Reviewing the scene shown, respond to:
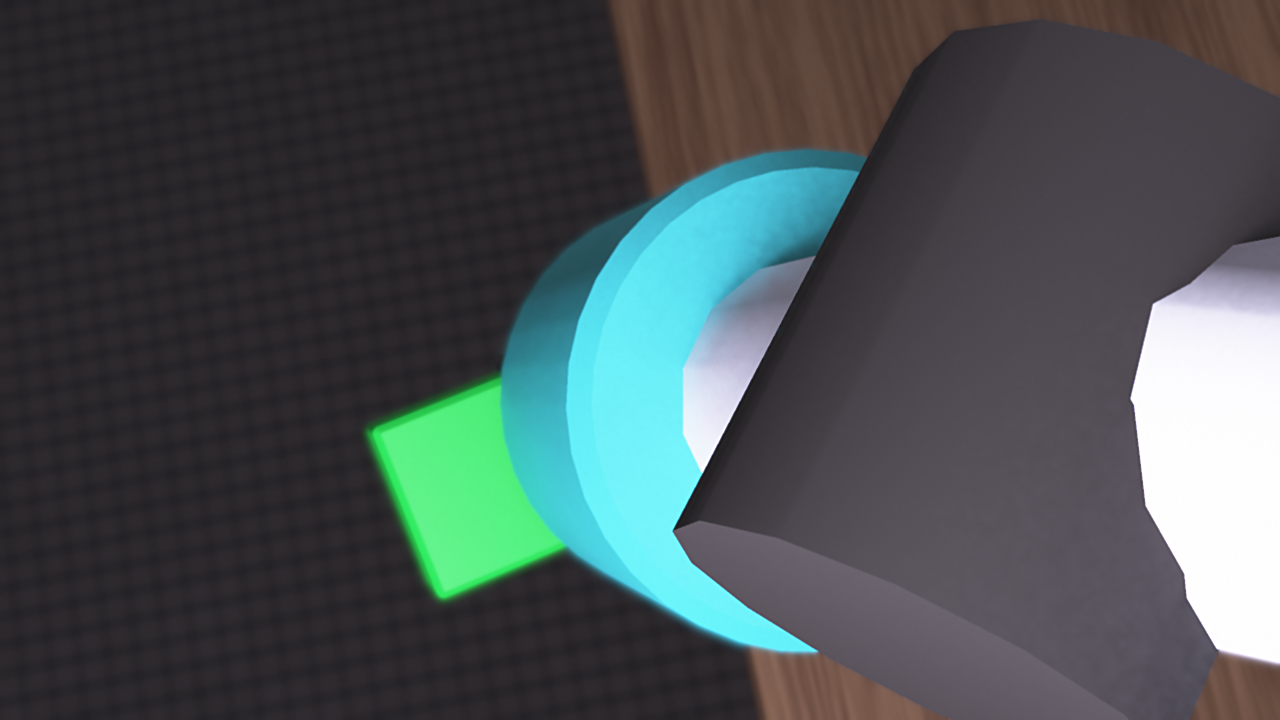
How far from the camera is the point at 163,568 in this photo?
1360mm

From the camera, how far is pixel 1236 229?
161 millimetres

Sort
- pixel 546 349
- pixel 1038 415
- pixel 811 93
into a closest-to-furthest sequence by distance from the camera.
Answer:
pixel 1038 415 → pixel 546 349 → pixel 811 93

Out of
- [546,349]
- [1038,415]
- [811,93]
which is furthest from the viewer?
[811,93]

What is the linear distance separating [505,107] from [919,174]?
4.330ft

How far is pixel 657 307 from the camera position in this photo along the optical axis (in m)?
0.246

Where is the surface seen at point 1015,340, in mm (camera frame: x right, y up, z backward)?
(33, 2, -157)

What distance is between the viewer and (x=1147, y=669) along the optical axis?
0.155m

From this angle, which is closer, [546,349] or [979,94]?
[979,94]

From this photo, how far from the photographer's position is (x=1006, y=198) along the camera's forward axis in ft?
0.538

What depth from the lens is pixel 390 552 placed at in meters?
1.364

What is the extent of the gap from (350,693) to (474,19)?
1.858 feet

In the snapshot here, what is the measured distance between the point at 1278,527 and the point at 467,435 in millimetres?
189

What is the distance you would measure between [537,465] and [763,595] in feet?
0.337

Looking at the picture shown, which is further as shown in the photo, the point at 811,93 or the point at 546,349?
the point at 811,93

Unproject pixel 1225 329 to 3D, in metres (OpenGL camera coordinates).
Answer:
(0.051, 0.003, -0.154)

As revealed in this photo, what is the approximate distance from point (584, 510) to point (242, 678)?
1.142 m

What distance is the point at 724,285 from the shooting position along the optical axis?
24.8cm

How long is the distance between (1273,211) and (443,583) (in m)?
0.187

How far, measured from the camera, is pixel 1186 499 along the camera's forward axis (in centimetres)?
15.3

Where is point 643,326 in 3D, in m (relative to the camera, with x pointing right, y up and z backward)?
(0.000, 0.005, -0.246)

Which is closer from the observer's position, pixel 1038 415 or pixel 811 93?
pixel 1038 415

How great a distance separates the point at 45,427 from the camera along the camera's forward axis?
139.3 cm
